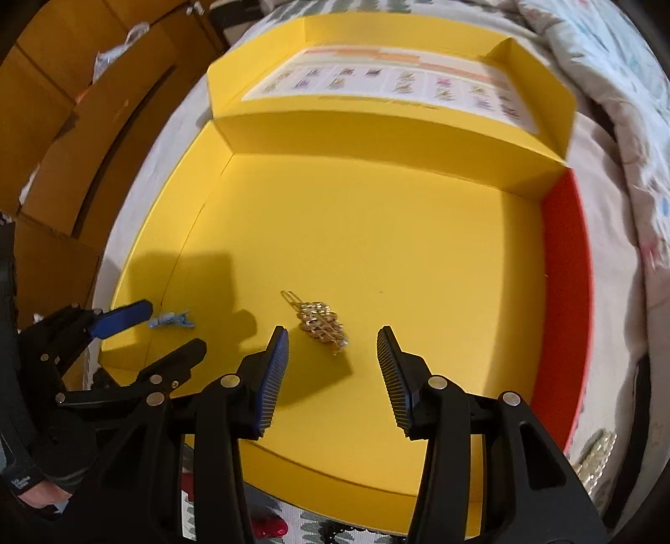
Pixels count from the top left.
Q: Work out whether the surface at column 383, row 358 or the surface at column 296, row 368 is the more distant one.
A: surface at column 296, row 368
Q: Could you estimate how far the surface at column 273, row 295 is from the camera? (Unit: cm)
A: 18.6
Q: How far are the gold hair clip near column 320, row 322 and the surface at column 383, row 358 from each other? (Unit: cm)
A: 6.5
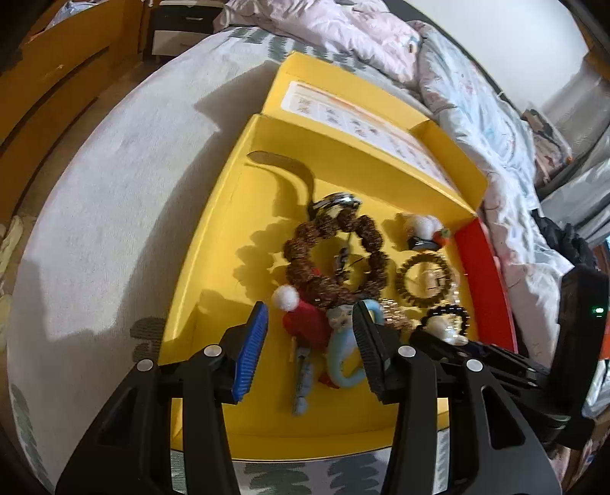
Q: Work out whether the surface at column 296, row 161 or the red-hatted doll charm near column 305, row 324 is the more distant one.
A: surface at column 296, row 161
Q: Could you estimate how far the surface at column 259, row 400 is from the camera? (Unit: cm)
A: 12.7
Q: How far are the surface at column 259, row 88 and the red-hatted doll charm near column 305, row 324 from each other? (Unit: cm)
A: 31.4
